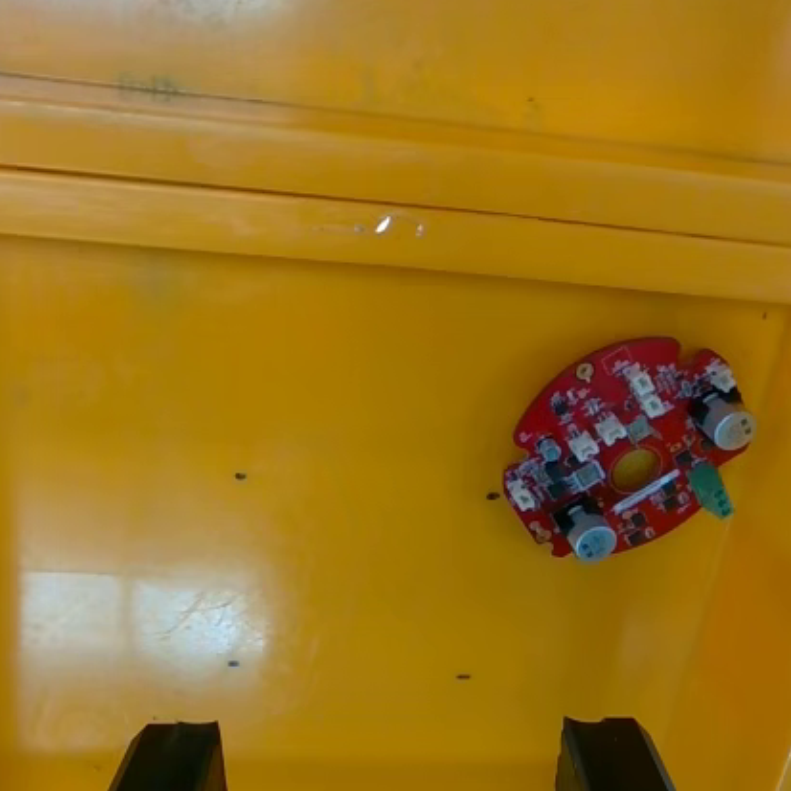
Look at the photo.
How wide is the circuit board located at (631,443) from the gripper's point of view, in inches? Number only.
3.5
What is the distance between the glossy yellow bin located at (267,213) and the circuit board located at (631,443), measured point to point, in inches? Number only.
6.3
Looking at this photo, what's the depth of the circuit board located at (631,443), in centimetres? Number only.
27.2
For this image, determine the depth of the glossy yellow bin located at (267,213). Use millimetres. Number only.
182
